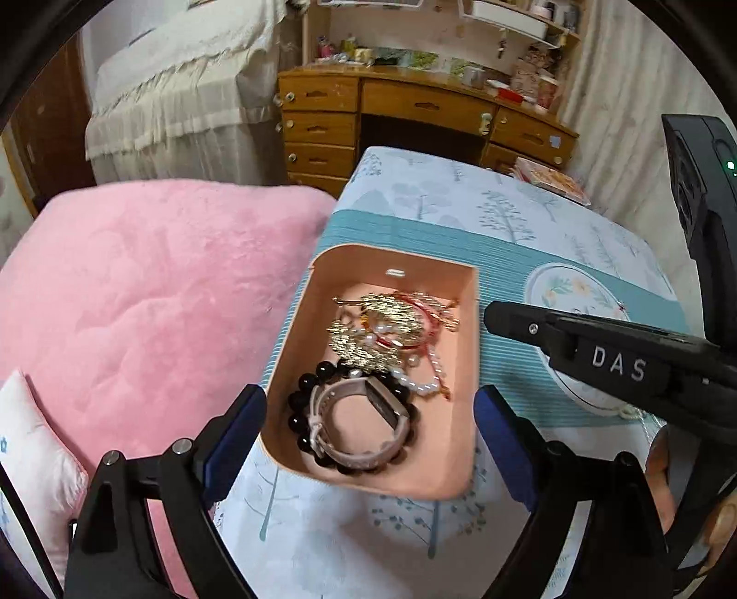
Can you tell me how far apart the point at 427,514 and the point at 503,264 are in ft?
0.888

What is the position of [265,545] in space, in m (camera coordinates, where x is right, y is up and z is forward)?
(-0.071, -0.162, 0.138)

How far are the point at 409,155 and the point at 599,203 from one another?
2.539ft

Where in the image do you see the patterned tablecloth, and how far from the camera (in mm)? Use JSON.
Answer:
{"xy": [460, 206], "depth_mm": 360}

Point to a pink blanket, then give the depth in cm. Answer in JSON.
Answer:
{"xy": [137, 286], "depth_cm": 41.1}

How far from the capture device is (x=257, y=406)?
10.1 cm

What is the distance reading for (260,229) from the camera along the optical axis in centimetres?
49.5

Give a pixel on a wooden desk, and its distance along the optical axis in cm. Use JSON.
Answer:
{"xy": [415, 105], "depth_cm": 82.4}

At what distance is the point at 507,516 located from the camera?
6.06 inches

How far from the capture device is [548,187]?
0.677 metres

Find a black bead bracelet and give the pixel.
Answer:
(299, 400)

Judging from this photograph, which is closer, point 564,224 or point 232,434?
point 232,434

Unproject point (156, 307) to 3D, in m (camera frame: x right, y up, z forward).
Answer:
(-0.363, 0.010, 0.390)

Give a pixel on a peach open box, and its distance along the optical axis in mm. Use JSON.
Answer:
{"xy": [299, 350], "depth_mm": 203}

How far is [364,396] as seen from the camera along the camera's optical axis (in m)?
0.207

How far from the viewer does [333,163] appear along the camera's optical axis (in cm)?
110.4

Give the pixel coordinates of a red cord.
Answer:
(429, 316)

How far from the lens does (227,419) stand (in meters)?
0.084

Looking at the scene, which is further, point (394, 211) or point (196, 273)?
point (196, 273)

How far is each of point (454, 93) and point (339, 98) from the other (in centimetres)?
42.9

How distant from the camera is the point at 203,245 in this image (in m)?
0.467

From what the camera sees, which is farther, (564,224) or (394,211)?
(564,224)

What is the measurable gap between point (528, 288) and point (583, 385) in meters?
0.125
